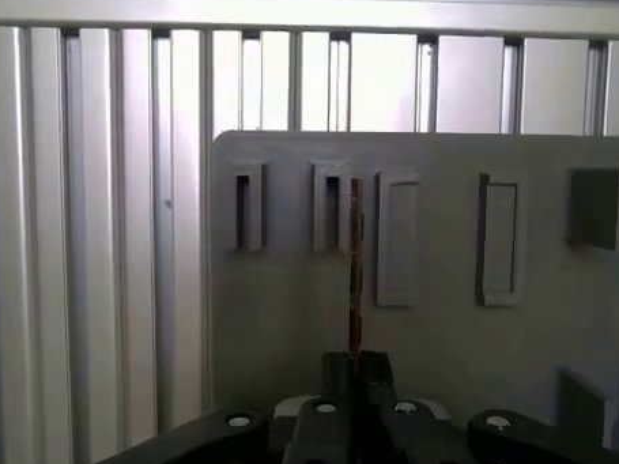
Length of the straight line joining the grey fixture plate at (445,355) and the spot at (329,29)? Measure in m. 0.156 m
Check whether the distance from the camera to the grey fixture plate at (445,355) exceeds 0.5 m. Reply YES or NO. NO
What is the distance between the camera and the spot at (25,327)? Measure in m. 0.246 m
